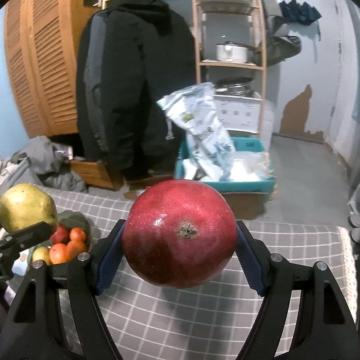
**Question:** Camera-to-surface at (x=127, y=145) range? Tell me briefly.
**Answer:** Roughly 645 mm from the viewpoint.

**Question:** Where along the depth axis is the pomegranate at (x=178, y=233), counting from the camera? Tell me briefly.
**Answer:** 83 mm or so.

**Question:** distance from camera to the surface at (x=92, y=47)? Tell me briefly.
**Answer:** 442 mm, roughly.

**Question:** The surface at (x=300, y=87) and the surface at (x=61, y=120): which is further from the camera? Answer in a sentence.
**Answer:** That's the surface at (x=300, y=87).

